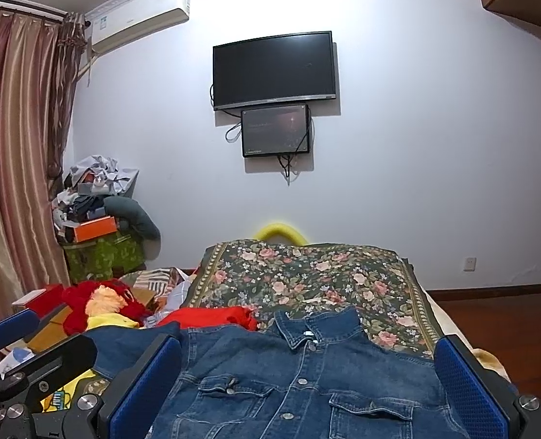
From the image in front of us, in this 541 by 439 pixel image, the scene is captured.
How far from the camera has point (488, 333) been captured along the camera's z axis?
3.882 feet

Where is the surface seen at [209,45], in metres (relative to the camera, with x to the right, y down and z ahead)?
(-0.390, -1.058, 1.568)

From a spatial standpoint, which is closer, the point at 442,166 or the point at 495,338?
the point at 495,338

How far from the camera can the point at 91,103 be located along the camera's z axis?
1793mm

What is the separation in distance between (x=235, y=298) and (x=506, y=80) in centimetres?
188.2

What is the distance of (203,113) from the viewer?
166.2cm

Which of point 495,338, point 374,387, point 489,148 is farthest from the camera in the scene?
point 489,148

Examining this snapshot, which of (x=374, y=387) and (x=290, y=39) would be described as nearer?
(x=374, y=387)

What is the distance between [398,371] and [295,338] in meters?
0.201

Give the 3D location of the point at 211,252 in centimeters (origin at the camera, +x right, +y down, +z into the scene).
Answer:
(-19.6, 10.7, 97.4)

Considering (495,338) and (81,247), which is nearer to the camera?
(495,338)

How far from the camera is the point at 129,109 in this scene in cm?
174.7

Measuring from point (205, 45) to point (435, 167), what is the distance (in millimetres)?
1513

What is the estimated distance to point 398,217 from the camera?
5.112 feet

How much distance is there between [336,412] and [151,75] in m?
1.996

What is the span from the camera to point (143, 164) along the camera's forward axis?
1.794 meters

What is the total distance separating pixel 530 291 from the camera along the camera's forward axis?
4.710ft

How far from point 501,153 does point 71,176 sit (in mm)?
2644

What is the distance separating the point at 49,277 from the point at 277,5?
81.84 inches

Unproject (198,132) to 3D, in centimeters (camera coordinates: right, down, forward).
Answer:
(-43.0, -51.6, 168.9)

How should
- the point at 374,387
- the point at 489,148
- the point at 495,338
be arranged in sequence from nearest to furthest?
the point at 374,387, the point at 495,338, the point at 489,148

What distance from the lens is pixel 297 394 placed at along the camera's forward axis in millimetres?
383

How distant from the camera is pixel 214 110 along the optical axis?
1646 mm
